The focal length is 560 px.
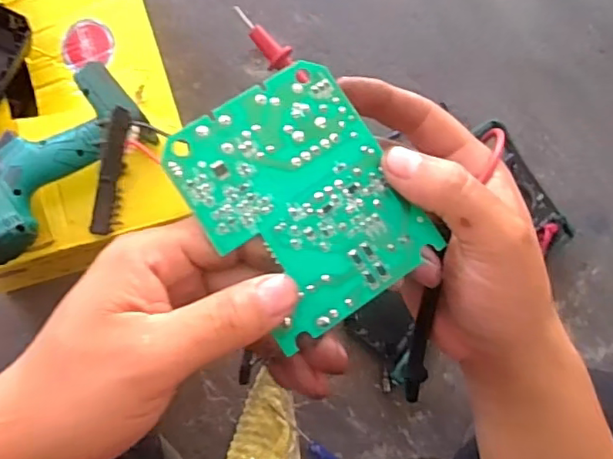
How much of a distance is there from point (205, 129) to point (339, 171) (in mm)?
59

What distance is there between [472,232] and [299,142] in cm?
8.0

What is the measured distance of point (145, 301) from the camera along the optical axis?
211mm

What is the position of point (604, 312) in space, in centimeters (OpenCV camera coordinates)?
(42.5, 11.8, 79.8)

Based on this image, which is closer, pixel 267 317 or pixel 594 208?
pixel 267 317

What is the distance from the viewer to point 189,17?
2.541 feet

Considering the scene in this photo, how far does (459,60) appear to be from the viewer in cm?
82.2

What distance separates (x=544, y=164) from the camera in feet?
2.709

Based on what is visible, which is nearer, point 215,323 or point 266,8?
point 215,323

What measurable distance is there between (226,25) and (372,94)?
583 mm

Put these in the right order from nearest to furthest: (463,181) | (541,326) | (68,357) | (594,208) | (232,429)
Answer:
(68,357) → (463,181) → (541,326) → (232,429) → (594,208)

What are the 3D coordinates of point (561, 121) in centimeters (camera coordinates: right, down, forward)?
(37.4, -15.9, 82.5)

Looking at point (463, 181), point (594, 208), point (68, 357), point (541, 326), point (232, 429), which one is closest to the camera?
point (68, 357)

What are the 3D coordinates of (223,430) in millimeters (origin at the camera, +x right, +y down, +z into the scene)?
(-108, 263, 731)

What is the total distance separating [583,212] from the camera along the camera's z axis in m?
0.823

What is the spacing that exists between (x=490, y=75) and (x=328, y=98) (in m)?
0.662

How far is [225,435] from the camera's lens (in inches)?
28.77

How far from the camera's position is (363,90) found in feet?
0.871

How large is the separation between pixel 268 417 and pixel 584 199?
0.548 metres

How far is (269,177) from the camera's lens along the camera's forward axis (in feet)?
0.765

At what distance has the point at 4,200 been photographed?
481 millimetres

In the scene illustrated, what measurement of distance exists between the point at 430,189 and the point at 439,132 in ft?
0.186

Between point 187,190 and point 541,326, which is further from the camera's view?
point 541,326
